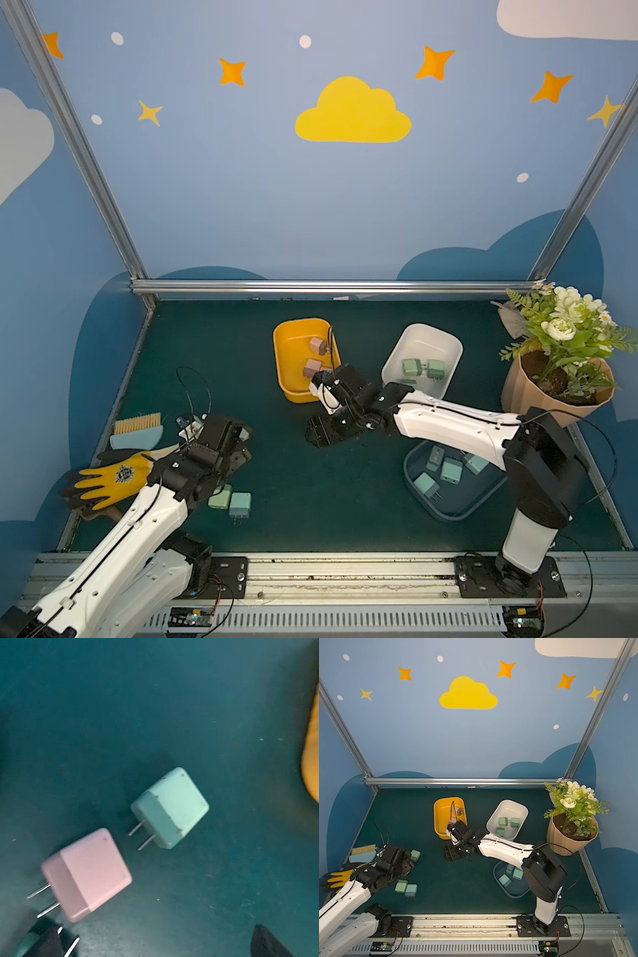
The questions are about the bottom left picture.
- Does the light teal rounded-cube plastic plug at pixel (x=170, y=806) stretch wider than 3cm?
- Yes.
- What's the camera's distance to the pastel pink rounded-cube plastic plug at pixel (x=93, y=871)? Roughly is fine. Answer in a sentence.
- The pastel pink rounded-cube plastic plug at pixel (x=93, y=871) sits 15cm from the camera.
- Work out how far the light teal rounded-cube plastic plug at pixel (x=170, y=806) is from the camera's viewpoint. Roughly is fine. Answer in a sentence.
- The light teal rounded-cube plastic plug at pixel (x=170, y=806) lies at roughly 18cm from the camera.
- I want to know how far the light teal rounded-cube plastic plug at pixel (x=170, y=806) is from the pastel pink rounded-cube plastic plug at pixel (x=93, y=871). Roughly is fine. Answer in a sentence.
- Measured in 3D, the distance from the light teal rounded-cube plastic plug at pixel (x=170, y=806) to the pastel pink rounded-cube plastic plug at pixel (x=93, y=871) is 7cm.
